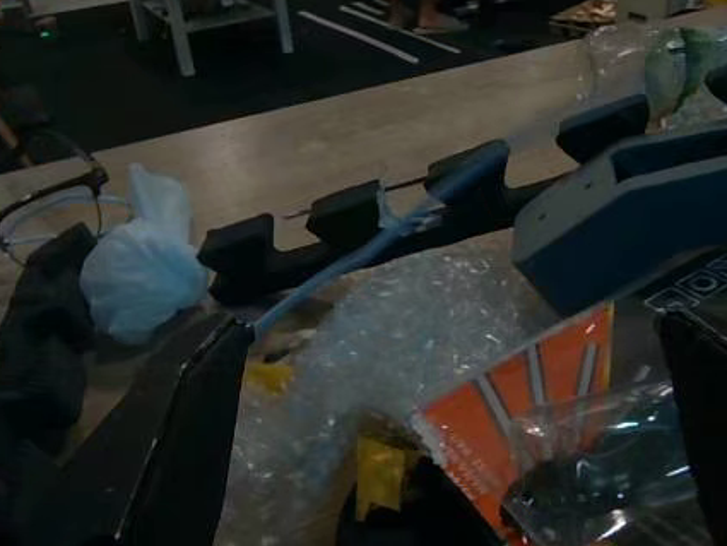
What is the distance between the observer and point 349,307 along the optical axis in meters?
0.26

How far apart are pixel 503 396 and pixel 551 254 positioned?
0.07m

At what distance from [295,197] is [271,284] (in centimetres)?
11.9

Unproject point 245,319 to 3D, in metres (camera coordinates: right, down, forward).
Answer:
(-0.054, 0.020, 0.325)

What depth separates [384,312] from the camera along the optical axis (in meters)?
0.25

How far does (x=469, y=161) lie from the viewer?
29.1cm

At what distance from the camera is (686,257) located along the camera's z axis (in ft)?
0.72

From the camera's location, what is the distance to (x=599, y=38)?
1.556ft

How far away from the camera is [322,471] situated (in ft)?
0.72

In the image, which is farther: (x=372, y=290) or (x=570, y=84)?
(x=570, y=84)

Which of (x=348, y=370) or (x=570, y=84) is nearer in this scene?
(x=348, y=370)

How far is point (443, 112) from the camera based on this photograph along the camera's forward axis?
21.06 inches

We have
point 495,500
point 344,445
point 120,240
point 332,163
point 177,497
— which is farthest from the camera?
point 332,163

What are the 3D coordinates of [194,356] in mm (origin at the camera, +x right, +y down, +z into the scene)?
(-22, 10, 91)

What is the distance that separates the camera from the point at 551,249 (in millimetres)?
230

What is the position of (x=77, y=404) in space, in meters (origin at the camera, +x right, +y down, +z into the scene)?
(-0.103, 0.047, 0.260)

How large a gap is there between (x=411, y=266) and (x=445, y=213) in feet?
0.10

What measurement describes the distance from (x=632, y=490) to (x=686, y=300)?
0.08 meters

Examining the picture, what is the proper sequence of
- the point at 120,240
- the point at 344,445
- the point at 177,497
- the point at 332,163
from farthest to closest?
1. the point at 332,163
2. the point at 120,240
3. the point at 344,445
4. the point at 177,497

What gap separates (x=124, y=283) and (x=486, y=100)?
0.35 m

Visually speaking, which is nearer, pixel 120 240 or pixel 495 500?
pixel 495 500

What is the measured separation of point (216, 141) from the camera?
0.52 m

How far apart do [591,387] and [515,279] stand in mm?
88
